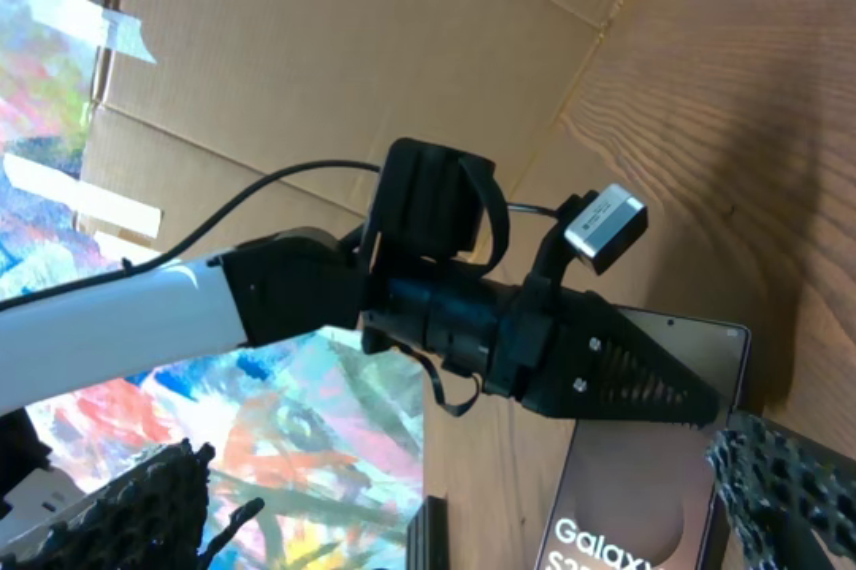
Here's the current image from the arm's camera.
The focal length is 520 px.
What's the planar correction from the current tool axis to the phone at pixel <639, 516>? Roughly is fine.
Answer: Right by 0.10 m, then down by 0.14 m.
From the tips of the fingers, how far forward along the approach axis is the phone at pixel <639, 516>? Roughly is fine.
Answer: 0.11 m.
